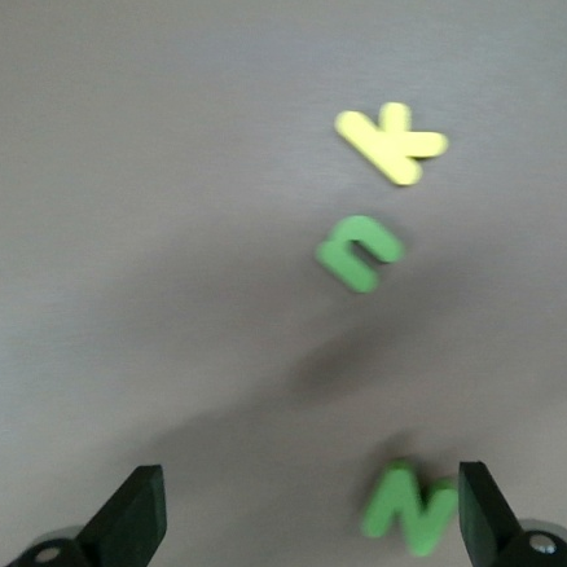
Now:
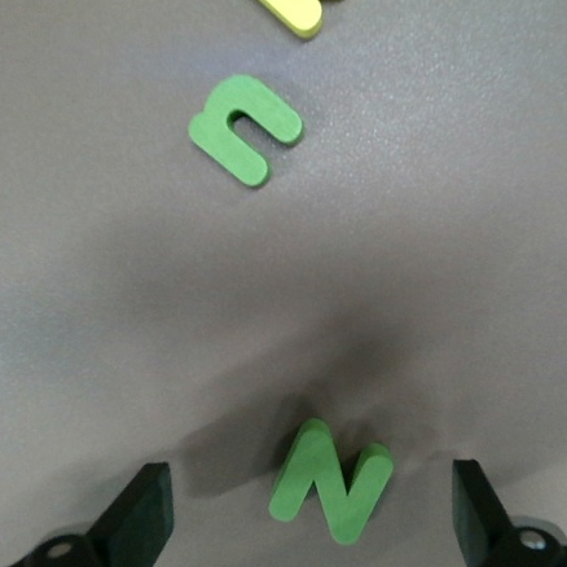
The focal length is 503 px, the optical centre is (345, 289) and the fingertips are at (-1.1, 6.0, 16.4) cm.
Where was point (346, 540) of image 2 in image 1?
[421, 552]
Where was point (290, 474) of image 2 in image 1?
[377, 501]
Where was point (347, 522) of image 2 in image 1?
[422, 538]
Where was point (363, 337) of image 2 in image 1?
[436, 400]
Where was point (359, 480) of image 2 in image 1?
[430, 507]
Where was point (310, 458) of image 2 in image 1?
[392, 489]
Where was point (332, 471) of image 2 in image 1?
[409, 499]
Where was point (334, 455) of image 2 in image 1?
[413, 487]
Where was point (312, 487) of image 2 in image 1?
[394, 511]
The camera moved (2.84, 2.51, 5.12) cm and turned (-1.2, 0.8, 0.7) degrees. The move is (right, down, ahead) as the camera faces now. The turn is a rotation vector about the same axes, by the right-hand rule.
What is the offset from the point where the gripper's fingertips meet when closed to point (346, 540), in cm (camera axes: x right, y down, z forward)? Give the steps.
In image 1: (421, 552)
Lens distortion: small
Without the rotation = (421, 552) rotated by (1.2, -0.8, -0.7) degrees = (416, 537)
Disparity in x = 416 - 346 = 70 px
Pixels from centre = 416 - 345 = 71 px
Depth = (focal length * move right - pixels from centre * move ahead) / disparity = (503 * 2.84 - 71 * 5.12) / 70 = (1428.52 - 363.52) / 70 = 1065 / 70 = 15.2 cm
Right of the camera = (x - centre x) * depth / focal length = (346 - 345) * 15.2 / 503 = 0.0 cm
Down from the camera = (y - centre y) * depth / focal length = (540 - 289) * 15.2 / 503 = 7.6 cm
Offset = (right, down, depth) - fingertips = (0.0, 7.6, 15.2) - (-1.1, 6.0, 16.4) = (1.1, 1.6, -1.2) cm
Between the fingers? maybe
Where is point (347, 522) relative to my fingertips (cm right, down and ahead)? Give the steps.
In image 1: (422, 538)
Lens distortion: small
Without the rotation = (422, 538) rotated by (1.2, -0.8, -0.7) degrees = (417, 524)
Disparity in x = 417 - 347 = 70 px
Pixels from centre = 417 - 345 = 72 px
Depth = (focal length * move right - pixels from centre * move ahead) / disparity = (503 * 2.84 - 72 * 5.12) / 70 = (1428.52 - 368.64) / 70 = 1059.88 / 70 = 15.1 cm
Right of the camera = (x - centre x) * depth / focal length = (347 - 345) * 15.1 / 503 = 0.1 cm
Down from the camera = (y - centre y) * depth / focal length = (522 - 289) * 15.1 / 503 = 7.0 cm
Offset = (right, down, depth) - fingertips = (0.1, 7.0, 15.1) - (-1.1, 6.0, 16.4) = (1.2, 1.0, -1.3) cm
Between the fingers? yes
